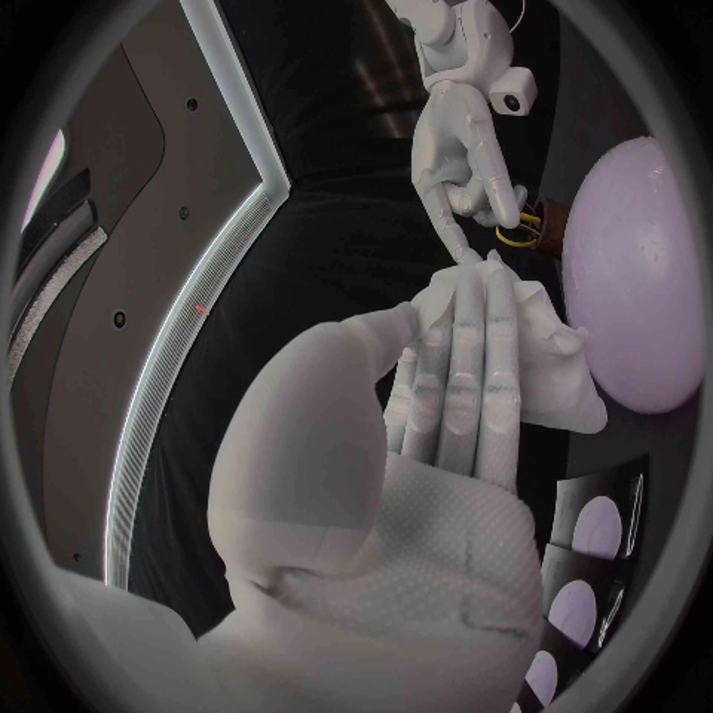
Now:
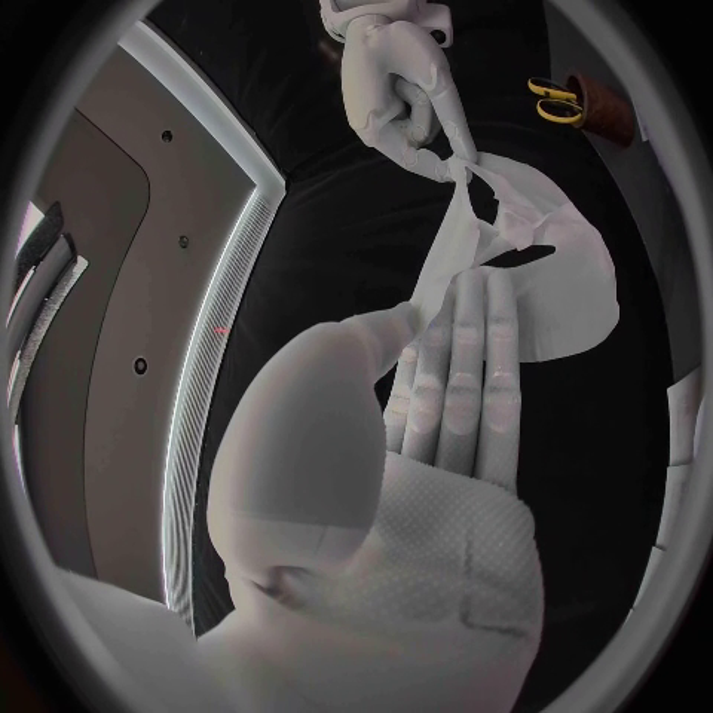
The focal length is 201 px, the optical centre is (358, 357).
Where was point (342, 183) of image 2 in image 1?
[340, 210]
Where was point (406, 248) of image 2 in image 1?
[378, 295]
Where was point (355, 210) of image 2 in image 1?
[345, 242]
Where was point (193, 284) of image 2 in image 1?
[184, 256]
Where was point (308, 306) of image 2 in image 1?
[284, 317]
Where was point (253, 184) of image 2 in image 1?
[260, 179]
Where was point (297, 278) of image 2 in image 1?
[280, 287]
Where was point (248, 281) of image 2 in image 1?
[235, 270]
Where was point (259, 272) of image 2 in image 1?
[247, 266]
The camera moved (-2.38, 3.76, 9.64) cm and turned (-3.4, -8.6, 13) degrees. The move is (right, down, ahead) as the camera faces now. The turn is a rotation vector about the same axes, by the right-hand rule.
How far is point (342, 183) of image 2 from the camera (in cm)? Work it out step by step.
In image 1: (340, 210)
Lens distortion: too large to triangulate
Estimated depth ≈ 101.1 cm
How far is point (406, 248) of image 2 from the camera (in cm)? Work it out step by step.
In image 1: (378, 295)
Lens distortion: too large to triangulate
Estimated depth ≈ 66.4 cm
